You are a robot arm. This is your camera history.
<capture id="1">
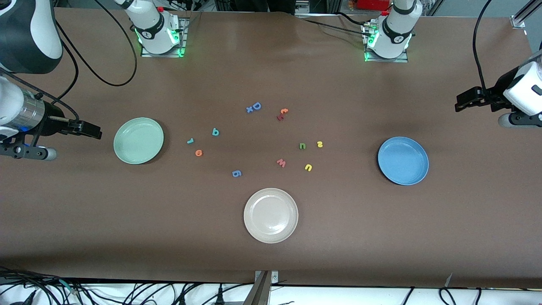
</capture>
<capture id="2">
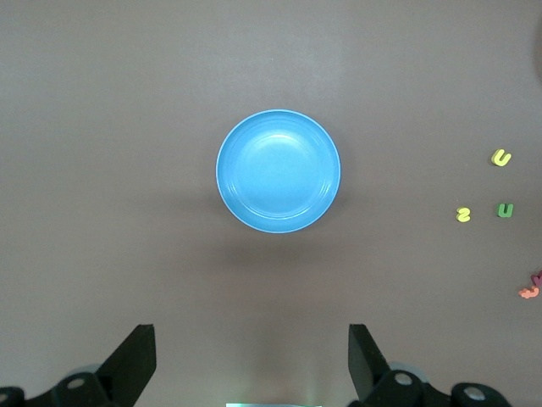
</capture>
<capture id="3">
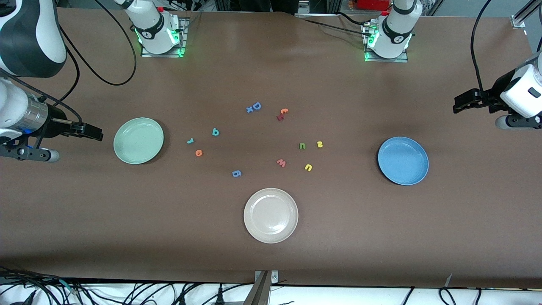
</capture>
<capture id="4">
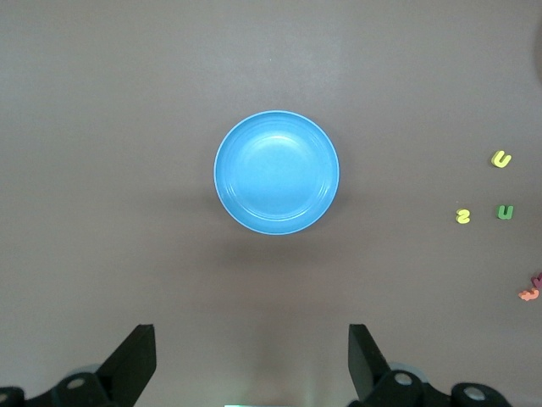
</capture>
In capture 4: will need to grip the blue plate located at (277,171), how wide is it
Approx. 19.7 cm.
